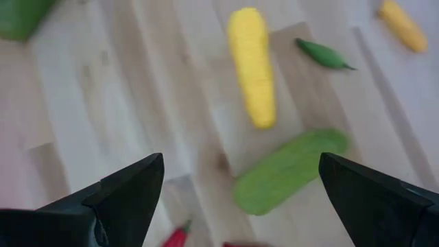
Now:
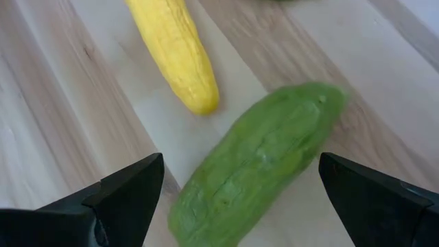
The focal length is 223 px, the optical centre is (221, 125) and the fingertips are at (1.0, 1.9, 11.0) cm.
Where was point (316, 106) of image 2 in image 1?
[335, 145]
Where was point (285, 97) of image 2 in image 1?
[319, 135]
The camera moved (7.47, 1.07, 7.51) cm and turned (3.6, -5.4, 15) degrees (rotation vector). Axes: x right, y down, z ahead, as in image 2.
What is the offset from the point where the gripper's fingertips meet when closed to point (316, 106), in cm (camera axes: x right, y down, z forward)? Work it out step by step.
In image 1: (335, 145)
Lens distortion: small
Corrected for the turn = (335, 145) rotated by (-3.6, 5.4, -15) degrees = (366, 126)
Parallax in x = 366 - 316 = 50 px
Pixels from centre = 366 - 221 = 145 px
Depth = (focal length * move right - pixels from centre * move ahead) / parallax = (223 * 7.47 - 145 * 7.51) / 50 = (1665.81 - 1088.95) / 50 = 576.86 / 50 = 11.5 cm
Right of the camera = (x - centre x) * depth / focal length = (316 - 221) * 11.5 / 223 = 4.9 cm
Down from the camera = (y - centre y) * depth / focal length = (106 - 125) * 11.5 / 223 = -1.0 cm
Offset = (right, down, depth) - fingertips = (4.9, -1.0, 11.5) - (1.0, 1.9, 11.0) = (3.9, -2.9, 0.5) cm
If I closed now, would that point be between the fingertips? no
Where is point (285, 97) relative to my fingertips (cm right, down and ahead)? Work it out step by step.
In image 1: (319, 135)
Lens distortion: small
Corrected for the turn = (319, 135) rotated by (-3.6, 5.4, -15) degrees = (346, 120)
Parallax in x = 346 - 285 = 61 px
Pixels from centre = 346 - 221 = 125 px
Depth = (focal length * move right - pixels from centre * move ahead) / parallax = (223 * 7.47 - 125 * 7.51) / 61 = (1665.81 - 938.75) / 61 = 727.06 / 61 = 11.9 cm
Right of the camera = (x - centre x) * depth / focal length = (285 - 221) * 11.9 / 223 = 3.4 cm
Down from the camera = (y - centre y) * depth / focal length = (97 - 125) * 11.9 / 223 = -1.5 cm
Offset = (right, down, depth) - fingertips = (3.4, -1.5, 11.9) - (1.0, 1.9, 11.0) = (2.4, -3.4, 0.9) cm
If I closed now, would that point be between the fingertips? no
